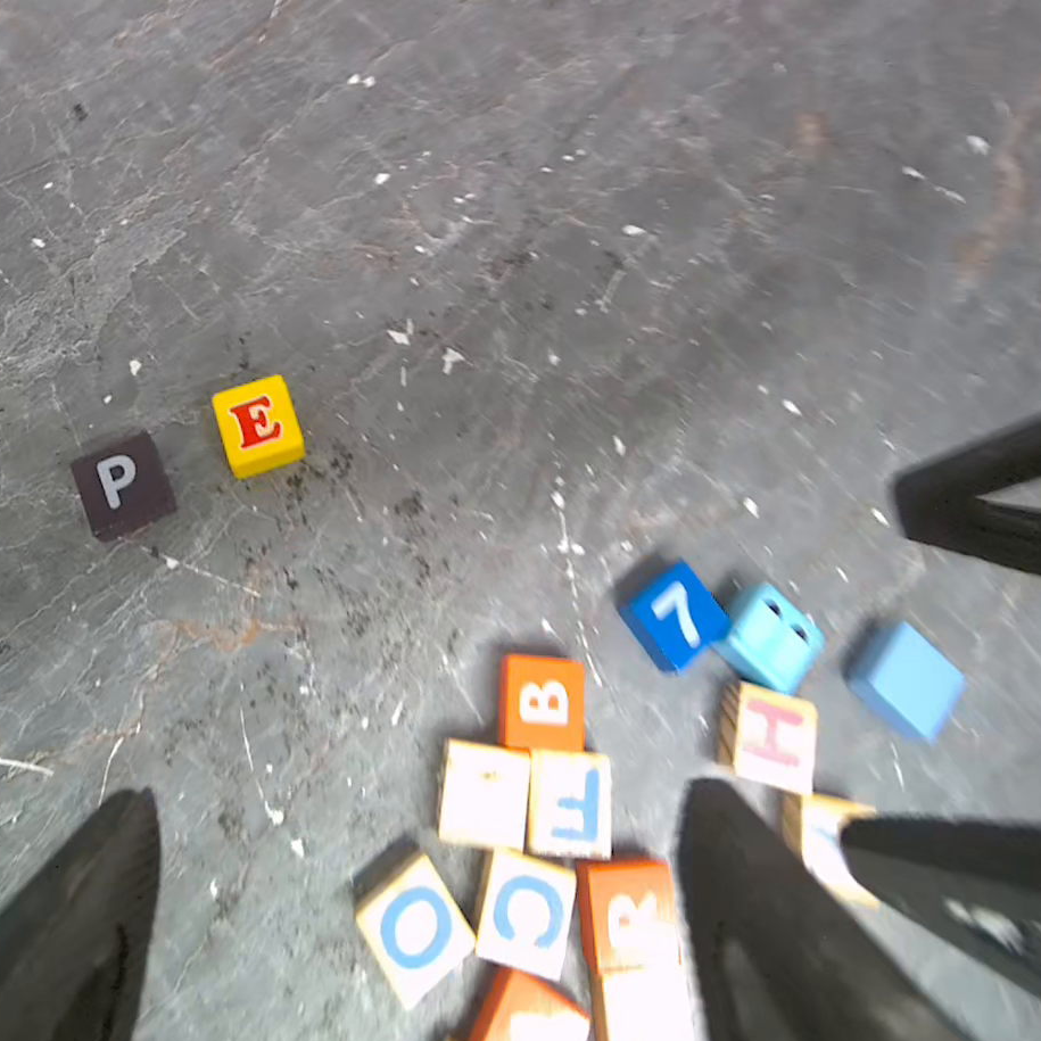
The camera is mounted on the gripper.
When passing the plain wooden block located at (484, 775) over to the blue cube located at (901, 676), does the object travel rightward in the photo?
Yes.
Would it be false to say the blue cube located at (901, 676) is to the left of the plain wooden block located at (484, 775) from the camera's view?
Yes.
